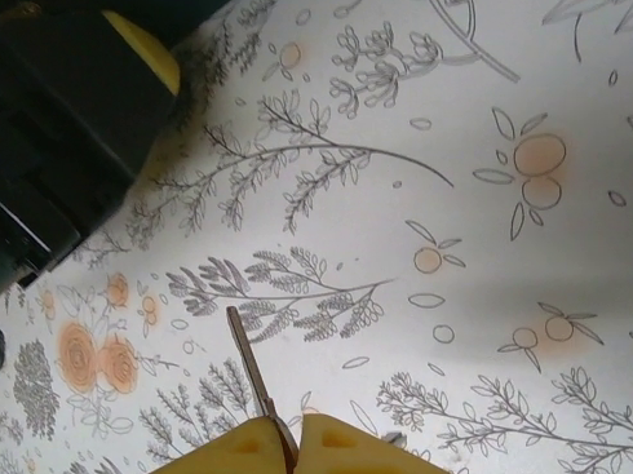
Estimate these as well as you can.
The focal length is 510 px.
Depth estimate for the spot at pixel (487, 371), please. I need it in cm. The camera is 14.7 cm from the spot at pixel (487, 371).
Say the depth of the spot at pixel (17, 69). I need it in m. Close to 0.145 m.
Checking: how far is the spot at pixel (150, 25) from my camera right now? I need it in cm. It's about 19.9 cm away.
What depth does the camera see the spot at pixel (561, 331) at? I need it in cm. Depth: 13.6 cm.
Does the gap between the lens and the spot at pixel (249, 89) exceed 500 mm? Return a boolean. False
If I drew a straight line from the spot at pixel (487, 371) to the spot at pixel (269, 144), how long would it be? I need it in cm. 10.9 cm
